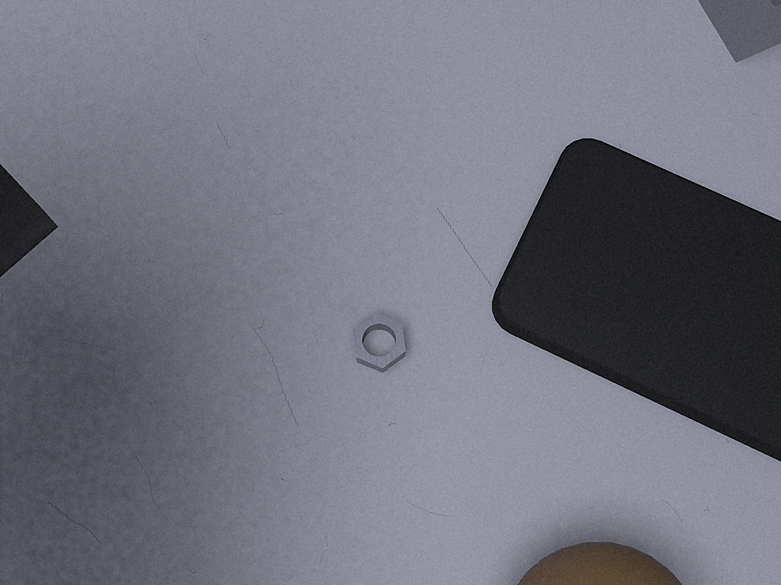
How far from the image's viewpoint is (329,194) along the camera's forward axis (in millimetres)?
363

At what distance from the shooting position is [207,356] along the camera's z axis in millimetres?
348

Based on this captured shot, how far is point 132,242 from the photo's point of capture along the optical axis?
358 millimetres

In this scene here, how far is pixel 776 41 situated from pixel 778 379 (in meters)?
0.122

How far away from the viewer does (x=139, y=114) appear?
370 millimetres

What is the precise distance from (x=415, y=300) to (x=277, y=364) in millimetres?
50

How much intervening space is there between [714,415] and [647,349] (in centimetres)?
2.9

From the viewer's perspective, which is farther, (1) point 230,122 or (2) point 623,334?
(1) point 230,122

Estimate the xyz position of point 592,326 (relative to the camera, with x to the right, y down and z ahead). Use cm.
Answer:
(6.5, 1.1, 34.3)

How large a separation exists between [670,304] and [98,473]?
0.192 meters

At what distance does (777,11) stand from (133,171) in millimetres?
221

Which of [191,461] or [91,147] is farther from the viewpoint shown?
[91,147]

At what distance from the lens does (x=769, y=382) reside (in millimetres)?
338

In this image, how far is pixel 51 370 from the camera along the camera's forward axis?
1.137ft

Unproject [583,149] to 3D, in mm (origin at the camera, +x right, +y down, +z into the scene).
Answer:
(65, -48, 359)

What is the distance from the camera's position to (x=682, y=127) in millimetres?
370

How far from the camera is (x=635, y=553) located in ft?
0.964

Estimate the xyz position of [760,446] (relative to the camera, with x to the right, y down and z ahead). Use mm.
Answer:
(117, 49, 334)

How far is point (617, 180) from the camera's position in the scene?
1.168ft

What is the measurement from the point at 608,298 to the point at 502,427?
0.179 feet
